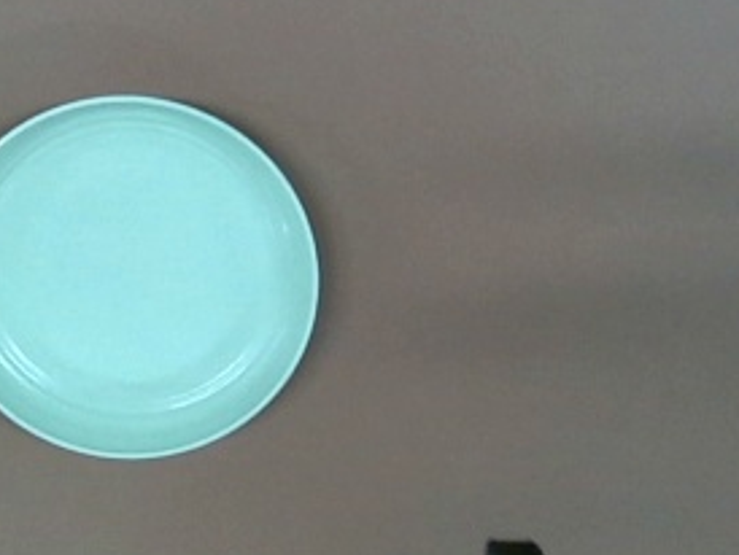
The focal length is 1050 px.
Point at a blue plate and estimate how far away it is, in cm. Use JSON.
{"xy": [128, 249], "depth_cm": 55.9}
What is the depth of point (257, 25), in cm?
53.8
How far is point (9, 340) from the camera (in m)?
0.56
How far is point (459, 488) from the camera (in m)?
0.60
